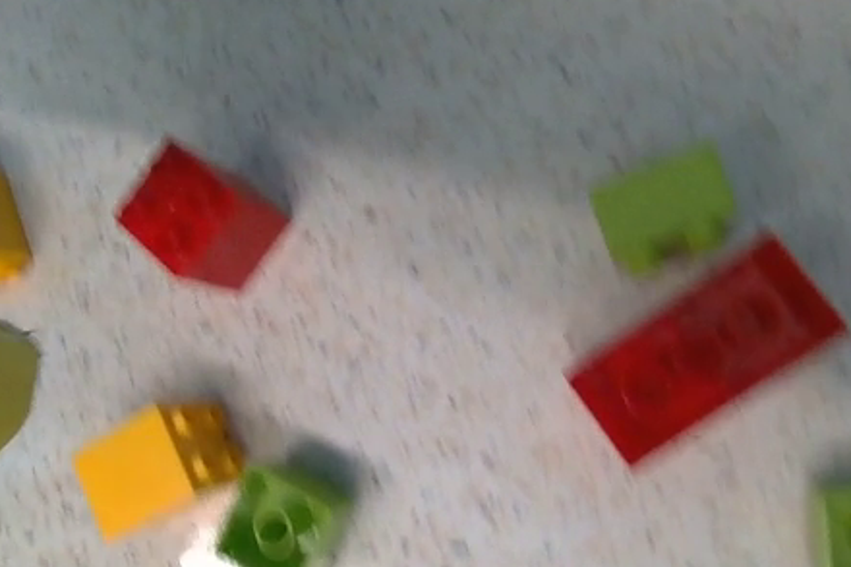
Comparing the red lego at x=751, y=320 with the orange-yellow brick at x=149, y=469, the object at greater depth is the orange-yellow brick.
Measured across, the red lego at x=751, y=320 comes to 2.9 cm.
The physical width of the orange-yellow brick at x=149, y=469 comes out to 3.2 cm.
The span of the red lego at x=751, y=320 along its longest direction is 6.2 cm.
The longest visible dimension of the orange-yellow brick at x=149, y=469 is 4.8 cm.
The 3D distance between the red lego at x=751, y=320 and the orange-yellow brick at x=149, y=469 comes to 17.9 cm.
